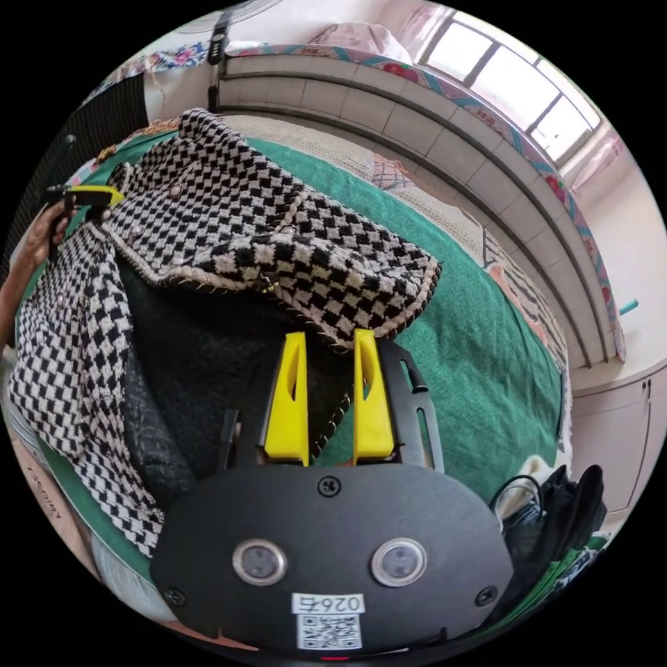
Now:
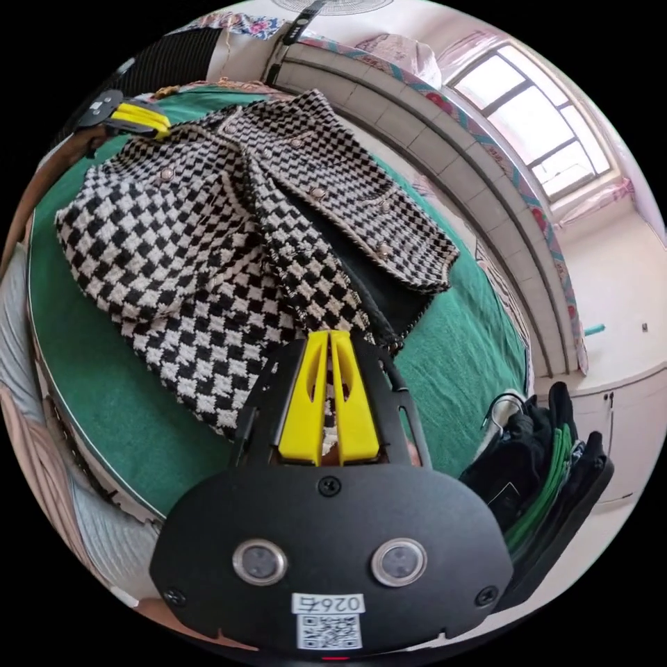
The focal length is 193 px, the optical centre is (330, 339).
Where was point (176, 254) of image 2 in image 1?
[72, 395]
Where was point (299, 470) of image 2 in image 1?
on the gripper
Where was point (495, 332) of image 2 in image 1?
[512, 379]
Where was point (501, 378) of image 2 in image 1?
[518, 442]
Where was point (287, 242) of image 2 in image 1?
moved
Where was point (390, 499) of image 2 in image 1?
on the gripper
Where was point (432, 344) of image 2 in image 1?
hidden
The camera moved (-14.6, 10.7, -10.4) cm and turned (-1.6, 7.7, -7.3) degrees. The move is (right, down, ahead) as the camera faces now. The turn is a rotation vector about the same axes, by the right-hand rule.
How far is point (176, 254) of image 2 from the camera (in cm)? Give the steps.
In image 1: (72, 395)
Lens distortion: too large to triangulate
Estimated depth ~ 14.5 cm
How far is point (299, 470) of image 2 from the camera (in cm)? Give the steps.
In image 1: it moves with the camera, so can't triangulate
Estimated depth ~ 4.9 cm
